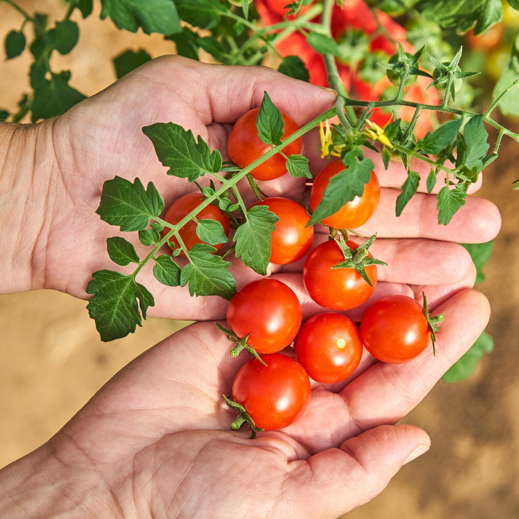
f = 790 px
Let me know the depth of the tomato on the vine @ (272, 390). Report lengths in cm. 32.7 cm
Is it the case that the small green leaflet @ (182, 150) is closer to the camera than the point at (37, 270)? yes
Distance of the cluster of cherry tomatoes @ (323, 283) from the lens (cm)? 33.4 cm
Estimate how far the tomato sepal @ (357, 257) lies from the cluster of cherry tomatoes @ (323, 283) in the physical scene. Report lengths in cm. 1.9 cm
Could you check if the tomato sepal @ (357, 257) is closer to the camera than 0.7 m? yes
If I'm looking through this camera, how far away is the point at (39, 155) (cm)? 34.8 cm
